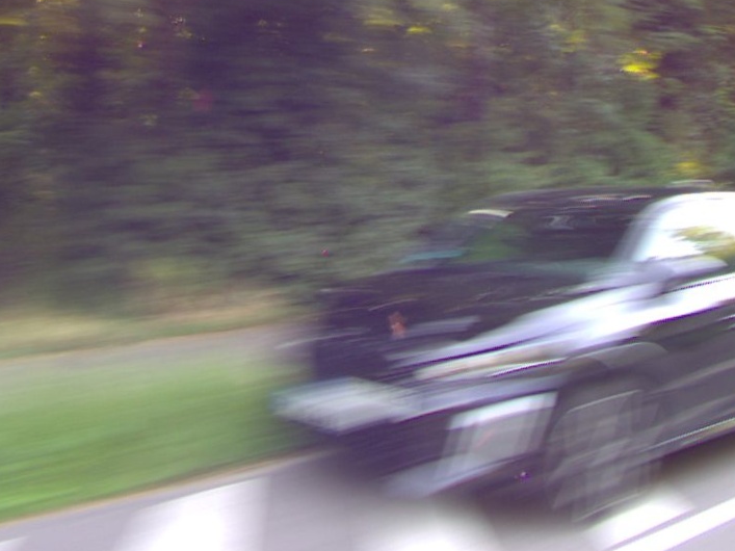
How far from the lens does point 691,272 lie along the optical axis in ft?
17.4

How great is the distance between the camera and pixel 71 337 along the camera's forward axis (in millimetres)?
9302

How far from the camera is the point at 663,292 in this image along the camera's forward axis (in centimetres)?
527

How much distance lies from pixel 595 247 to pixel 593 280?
1.38m

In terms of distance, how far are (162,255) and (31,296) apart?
1.62 m

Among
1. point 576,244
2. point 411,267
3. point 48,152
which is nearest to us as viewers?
point 411,267

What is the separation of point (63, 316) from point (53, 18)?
3979mm

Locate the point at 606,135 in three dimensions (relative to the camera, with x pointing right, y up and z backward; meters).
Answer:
(3.98, 2.30, -17.84)

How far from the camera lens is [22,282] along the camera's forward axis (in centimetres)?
1127

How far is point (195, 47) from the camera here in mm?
11520

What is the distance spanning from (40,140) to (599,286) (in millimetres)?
10892

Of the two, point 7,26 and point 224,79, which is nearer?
point 224,79

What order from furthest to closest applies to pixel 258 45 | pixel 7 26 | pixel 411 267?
pixel 7 26, pixel 258 45, pixel 411 267

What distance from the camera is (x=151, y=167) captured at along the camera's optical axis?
11017 mm

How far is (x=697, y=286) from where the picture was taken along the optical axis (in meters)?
5.36

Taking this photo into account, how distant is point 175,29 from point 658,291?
7.32 m

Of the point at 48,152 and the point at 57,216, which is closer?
the point at 57,216

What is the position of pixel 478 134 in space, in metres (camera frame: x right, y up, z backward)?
(1.62, 2.03, -15.53)

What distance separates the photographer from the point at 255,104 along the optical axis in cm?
1170

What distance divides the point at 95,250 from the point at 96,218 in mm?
697

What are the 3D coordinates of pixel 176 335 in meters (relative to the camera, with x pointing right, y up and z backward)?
(-1.85, -0.55, -9.86)

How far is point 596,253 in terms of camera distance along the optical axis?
6.52 m
